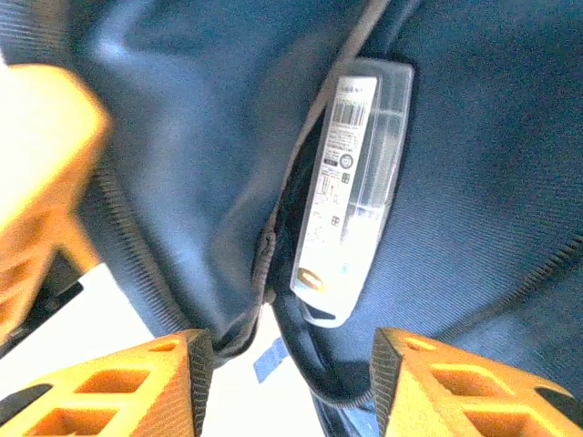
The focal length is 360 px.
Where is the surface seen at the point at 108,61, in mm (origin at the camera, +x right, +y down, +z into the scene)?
(-48, -41, 93)

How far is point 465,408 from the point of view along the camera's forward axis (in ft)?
0.190

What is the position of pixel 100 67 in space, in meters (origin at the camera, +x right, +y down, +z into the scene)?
(-0.051, -0.039, 0.093)

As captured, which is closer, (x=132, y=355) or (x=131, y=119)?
(x=132, y=355)

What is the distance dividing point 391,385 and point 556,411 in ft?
0.102

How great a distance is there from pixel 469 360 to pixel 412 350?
0.011 meters

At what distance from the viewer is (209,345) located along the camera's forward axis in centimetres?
9.4

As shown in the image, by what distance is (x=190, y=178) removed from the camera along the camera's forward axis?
11.1 centimetres

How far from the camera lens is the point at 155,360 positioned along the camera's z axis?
72 millimetres

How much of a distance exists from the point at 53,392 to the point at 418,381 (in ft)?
0.213

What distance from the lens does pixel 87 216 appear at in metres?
0.100

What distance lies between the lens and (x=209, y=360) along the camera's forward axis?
0.092 meters

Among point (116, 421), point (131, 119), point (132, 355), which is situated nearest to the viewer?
point (116, 421)

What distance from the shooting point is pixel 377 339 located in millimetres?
89

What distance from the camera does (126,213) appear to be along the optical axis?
104 millimetres

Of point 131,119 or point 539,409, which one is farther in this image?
point 131,119

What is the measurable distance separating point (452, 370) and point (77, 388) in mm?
71
